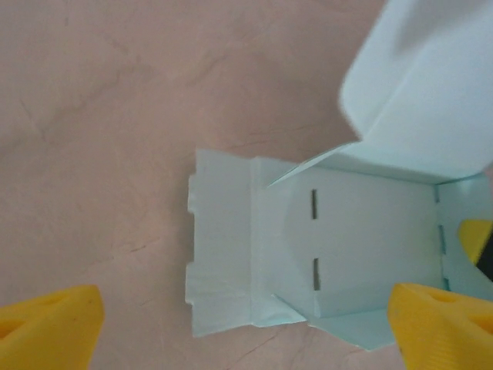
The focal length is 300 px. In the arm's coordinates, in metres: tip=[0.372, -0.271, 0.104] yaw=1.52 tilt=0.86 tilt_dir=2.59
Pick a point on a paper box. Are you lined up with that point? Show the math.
Paper box: pixel (310, 242)
Where the gripper would land if lowered straight down: (170, 288)
Offset right in the image ≈ 0.086 m
Offset up in the image ≈ 0.026 m
Image right, in the arm's axes = (cos(yaw), sin(yaw)) = (cos(1.52), sin(1.52)) = (0.051, 0.999)
Image up, in the arm's axes = (-sin(yaw), cos(yaw)) = (-0.999, 0.051)
Move = offset right · image right + offset up · image up = 0.086 · (0.051, 0.999) + 0.026 · (-0.999, 0.051) = (-0.022, 0.087) m
Goal = tip + move = (0.372, -0.271) + (-0.022, 0.087) = (0.350, -0.184) m
Distance to move = √((-0.022)² + 0.087²) = 0.090 m
Lined up (within 0.02 m)? 0.090 ≥ 0.02, so no
